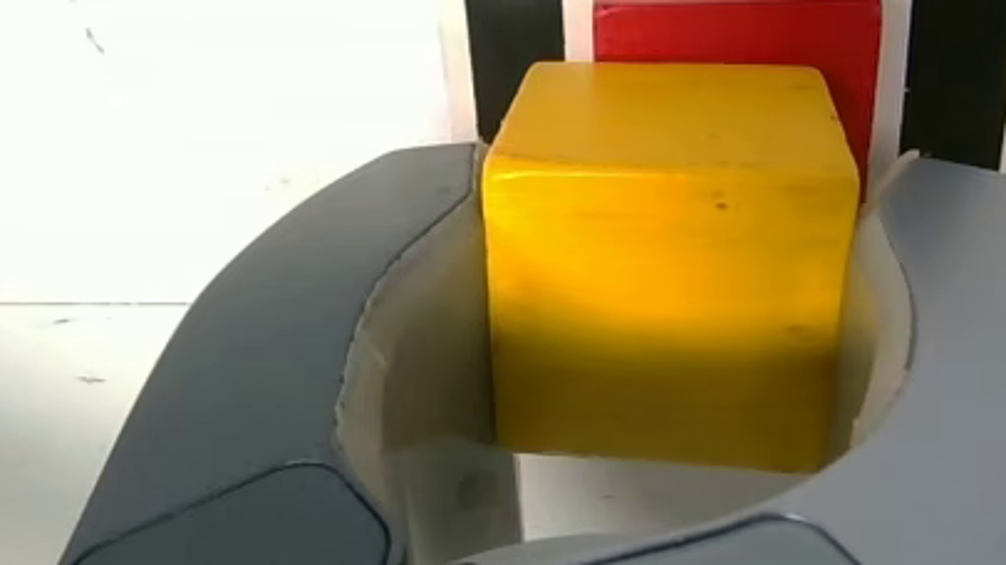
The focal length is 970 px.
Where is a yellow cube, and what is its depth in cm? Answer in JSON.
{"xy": [670, 296], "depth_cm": 10.6}
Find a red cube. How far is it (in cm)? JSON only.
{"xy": [739, 38], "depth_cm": 13.4}
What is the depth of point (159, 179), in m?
0.206
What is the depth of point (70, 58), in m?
0.197
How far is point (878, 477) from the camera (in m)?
0.065
